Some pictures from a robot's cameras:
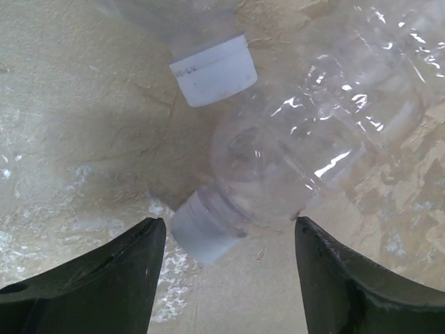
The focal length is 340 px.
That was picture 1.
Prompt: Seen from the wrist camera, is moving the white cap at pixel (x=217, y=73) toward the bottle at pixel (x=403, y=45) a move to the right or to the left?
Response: right

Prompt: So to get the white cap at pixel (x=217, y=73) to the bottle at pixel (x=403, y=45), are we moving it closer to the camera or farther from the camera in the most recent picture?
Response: farther

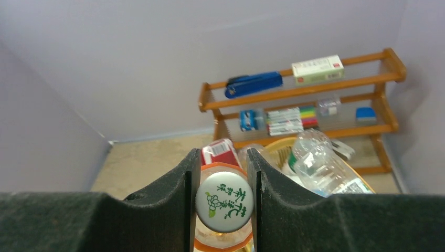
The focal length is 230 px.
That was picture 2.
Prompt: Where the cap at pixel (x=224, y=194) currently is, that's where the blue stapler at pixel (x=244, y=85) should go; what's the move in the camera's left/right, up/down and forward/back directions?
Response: left: 4.8 centimetres, down: 14.5 centimetres, back: 48.9 centimetres

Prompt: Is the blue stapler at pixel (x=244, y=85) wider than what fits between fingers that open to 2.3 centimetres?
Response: yes

